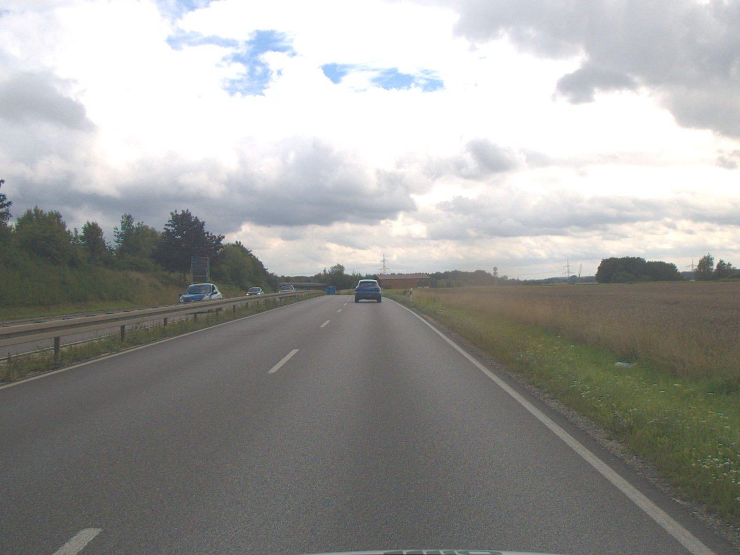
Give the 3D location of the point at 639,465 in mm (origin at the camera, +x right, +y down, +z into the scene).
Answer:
(2284, 1518, 6249)

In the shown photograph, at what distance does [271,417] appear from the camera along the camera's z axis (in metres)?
8.34

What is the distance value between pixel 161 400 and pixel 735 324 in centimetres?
1365

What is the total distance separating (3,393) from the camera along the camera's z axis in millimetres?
10589

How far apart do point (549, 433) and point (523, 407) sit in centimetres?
165

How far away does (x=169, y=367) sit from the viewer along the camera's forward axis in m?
13.4

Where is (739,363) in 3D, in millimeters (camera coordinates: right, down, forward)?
(5883, 1307, 11647)

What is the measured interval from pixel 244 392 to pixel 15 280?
52556 millimetres

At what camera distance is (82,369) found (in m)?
13.5

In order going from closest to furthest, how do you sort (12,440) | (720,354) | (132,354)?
1. (12,440)
2. (720,354)
3. (132,354)

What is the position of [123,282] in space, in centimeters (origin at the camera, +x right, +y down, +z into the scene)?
(-2523, 48, 7765)

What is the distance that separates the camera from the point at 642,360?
606 inches

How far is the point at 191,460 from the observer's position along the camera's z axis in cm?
646

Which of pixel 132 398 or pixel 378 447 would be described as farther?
pixel 132 398

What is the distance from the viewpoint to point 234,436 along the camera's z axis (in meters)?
7.35

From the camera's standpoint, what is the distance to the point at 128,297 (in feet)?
248

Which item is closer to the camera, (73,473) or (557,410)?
(73,473)

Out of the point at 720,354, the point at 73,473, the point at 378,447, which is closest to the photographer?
the point at 73,473

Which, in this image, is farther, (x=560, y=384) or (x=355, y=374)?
(x=355, y=374)

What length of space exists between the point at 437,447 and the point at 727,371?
6976 millimetres

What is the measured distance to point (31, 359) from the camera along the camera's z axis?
15.3 meters

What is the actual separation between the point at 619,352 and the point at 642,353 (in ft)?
3.38

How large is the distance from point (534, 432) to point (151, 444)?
3.75m
